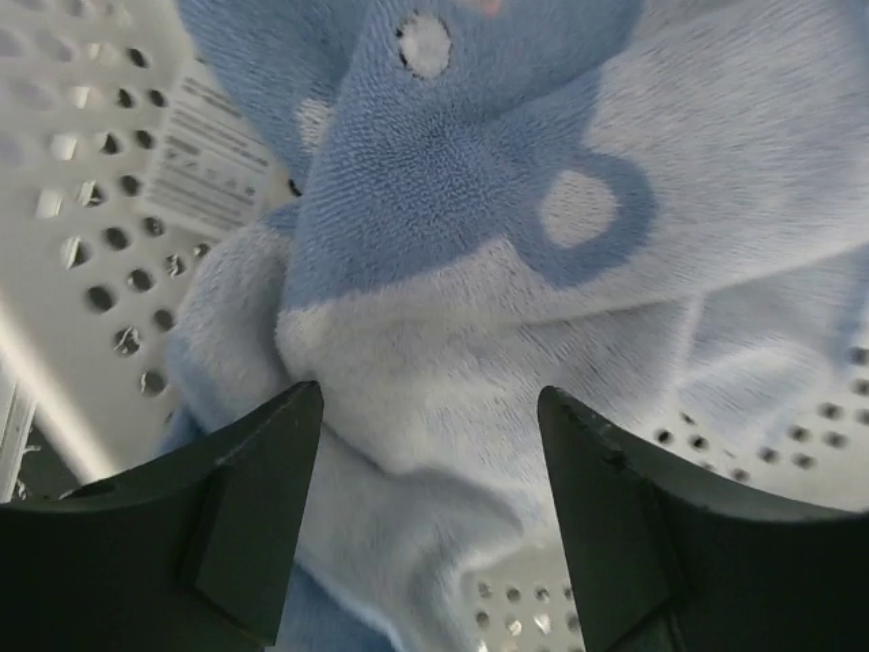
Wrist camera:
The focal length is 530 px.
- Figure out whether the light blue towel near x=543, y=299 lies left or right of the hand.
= right
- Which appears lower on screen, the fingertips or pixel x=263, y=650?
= pixel x=263, y=650
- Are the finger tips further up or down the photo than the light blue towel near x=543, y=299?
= down
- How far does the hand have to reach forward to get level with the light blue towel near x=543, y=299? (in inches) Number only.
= 0.5
